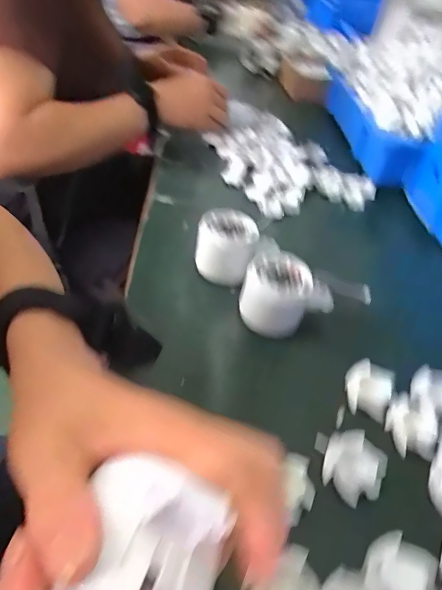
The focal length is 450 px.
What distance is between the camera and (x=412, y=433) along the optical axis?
349 millimetres

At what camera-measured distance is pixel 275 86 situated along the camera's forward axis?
0.938 m

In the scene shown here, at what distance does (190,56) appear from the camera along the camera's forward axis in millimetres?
751

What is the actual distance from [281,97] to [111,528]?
91.6cm

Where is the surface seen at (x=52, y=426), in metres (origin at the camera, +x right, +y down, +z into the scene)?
(-0.067, 0.052, 0.180)

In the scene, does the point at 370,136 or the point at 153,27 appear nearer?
the point at 370,136

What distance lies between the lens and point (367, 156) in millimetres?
707

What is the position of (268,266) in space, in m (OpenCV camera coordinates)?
(0.042, -0.026, 0.404)

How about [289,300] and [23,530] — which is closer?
[23,530]

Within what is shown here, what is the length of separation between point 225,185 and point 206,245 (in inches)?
7.70

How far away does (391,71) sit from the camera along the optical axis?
0.655 m

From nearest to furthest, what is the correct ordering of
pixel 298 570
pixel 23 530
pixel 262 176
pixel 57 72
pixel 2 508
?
pixel 23 530
pixel 298 570
pixel 2 508
pixel 57 72
pixel 262 176

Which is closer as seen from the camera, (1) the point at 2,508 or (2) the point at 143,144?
(1) the point at 2,508

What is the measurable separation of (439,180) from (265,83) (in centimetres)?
51.5

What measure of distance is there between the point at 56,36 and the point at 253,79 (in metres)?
0.523

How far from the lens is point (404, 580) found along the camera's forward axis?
0.265 metres

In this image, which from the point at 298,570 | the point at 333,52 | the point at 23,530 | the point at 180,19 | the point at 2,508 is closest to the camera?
the point at 23,530

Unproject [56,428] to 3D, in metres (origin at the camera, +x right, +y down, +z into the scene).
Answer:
(-0.065, 0.053, 0.179)

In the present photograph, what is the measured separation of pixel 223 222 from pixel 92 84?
278mm

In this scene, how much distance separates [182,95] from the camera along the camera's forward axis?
67.7cm

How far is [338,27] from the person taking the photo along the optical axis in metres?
1.179

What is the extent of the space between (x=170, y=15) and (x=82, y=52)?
0.608m

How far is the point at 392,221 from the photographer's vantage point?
0.580 meters
